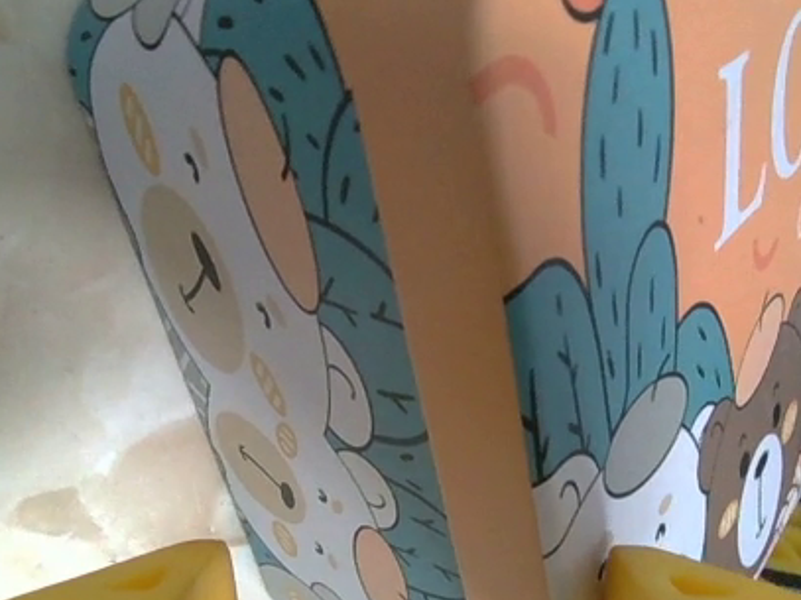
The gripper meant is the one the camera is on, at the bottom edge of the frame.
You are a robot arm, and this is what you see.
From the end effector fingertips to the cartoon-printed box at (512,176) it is 2.1 inches.
